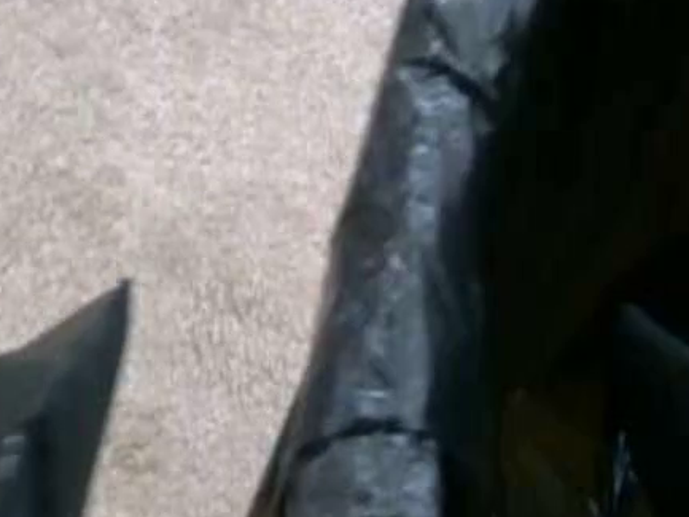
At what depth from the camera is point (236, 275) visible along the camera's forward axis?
0.405 meters

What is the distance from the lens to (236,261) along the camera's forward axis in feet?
1.336

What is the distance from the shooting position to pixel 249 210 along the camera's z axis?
41.7 centimetres

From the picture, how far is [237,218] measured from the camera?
1.360 feet

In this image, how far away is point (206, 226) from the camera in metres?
0.410

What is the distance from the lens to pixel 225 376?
0.388 m
